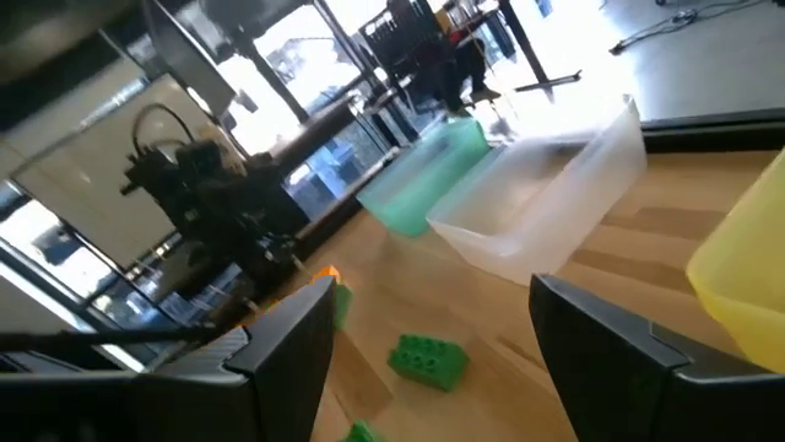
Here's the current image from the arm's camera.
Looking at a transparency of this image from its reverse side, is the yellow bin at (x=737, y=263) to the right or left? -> Left
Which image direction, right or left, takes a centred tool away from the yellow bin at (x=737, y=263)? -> Left
